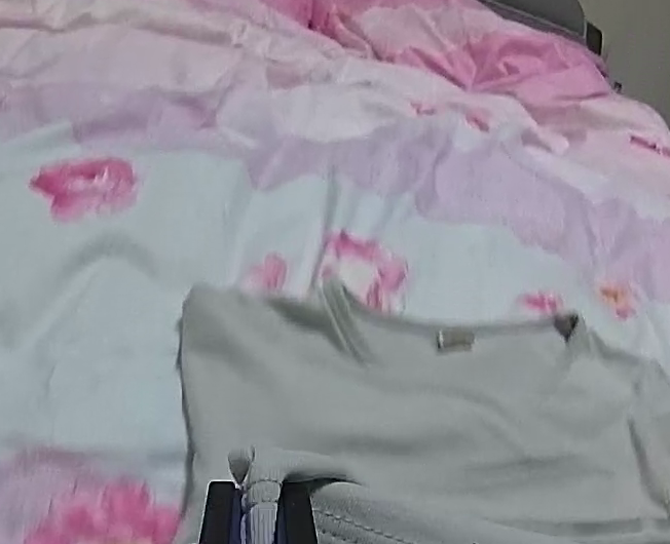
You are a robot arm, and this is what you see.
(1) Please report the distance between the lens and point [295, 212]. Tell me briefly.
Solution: The distance between the lens and point [295, 212] is 17.2 inches.
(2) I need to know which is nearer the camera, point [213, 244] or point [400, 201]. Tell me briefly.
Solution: Checking point [213, 244] against point [400, 201], the one with less depth is point [213, 244].
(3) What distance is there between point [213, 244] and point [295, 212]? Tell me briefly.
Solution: From point [213, 244] to point [295, 212] it is 3.0 inches.
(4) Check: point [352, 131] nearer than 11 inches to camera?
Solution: Nope
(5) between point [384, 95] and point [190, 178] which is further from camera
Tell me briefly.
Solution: Of point [384, 95] and point [190, 178], the more distant from the viewpoint is point [384, 95].
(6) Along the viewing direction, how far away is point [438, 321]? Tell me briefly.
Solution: From the lens, point [438, 321] is about 15.1 inches away.
